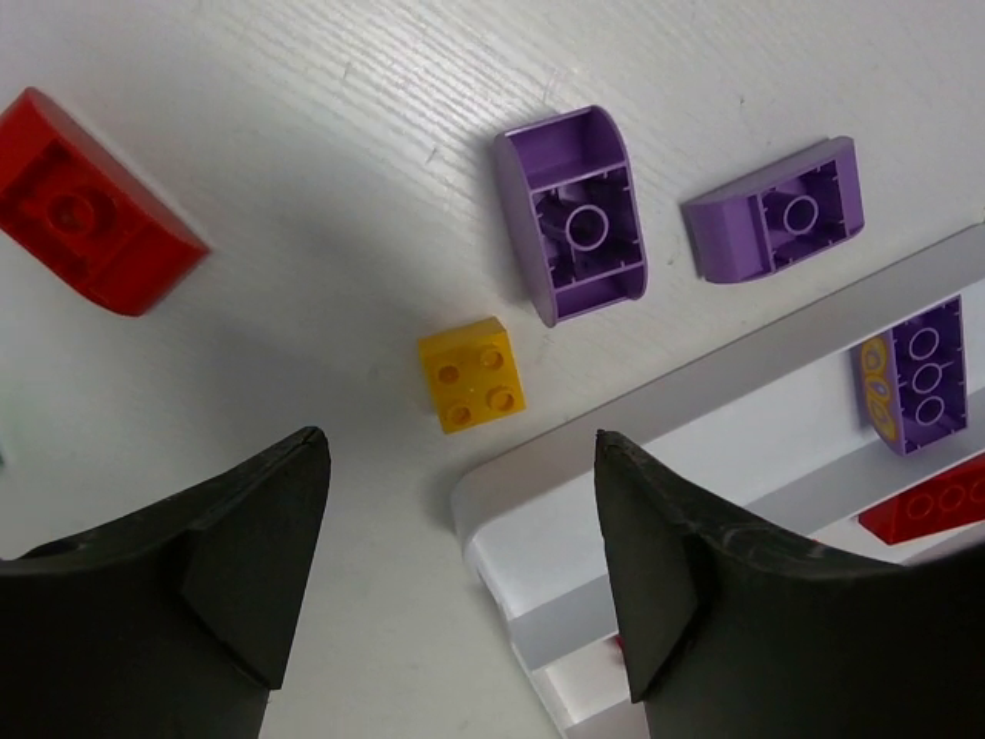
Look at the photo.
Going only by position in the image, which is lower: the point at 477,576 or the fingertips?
The point at 477,576

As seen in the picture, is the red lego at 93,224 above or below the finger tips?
Above

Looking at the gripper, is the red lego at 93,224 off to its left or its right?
Left

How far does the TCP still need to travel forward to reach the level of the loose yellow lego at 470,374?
53 millimetres

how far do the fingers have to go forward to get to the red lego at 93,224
61 millimetres

